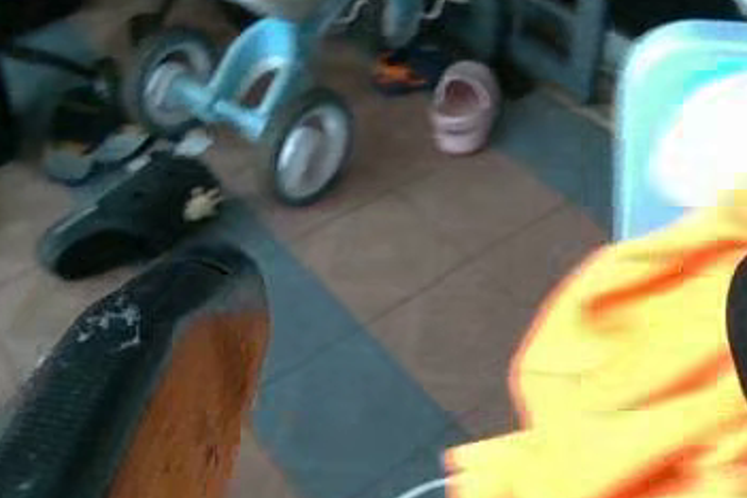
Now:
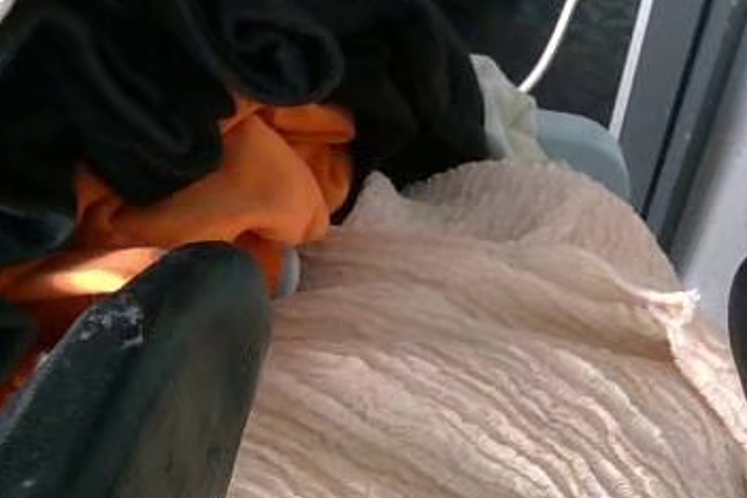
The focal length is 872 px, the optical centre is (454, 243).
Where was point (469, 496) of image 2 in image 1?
out of view
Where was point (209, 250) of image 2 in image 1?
on the gripper
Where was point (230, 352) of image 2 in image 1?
on the gripper
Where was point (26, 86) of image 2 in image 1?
out of view
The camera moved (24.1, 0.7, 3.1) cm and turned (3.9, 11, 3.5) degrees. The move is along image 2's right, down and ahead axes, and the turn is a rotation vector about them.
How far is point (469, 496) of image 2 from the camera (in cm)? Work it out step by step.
Match in image 1: out of view, so can't triangulate
Depth ≈ 14.5 cm
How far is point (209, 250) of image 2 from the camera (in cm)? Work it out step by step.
Match in image 1: it moves with the camera, so can't triangulate
Depth ≈ 9.8 cm
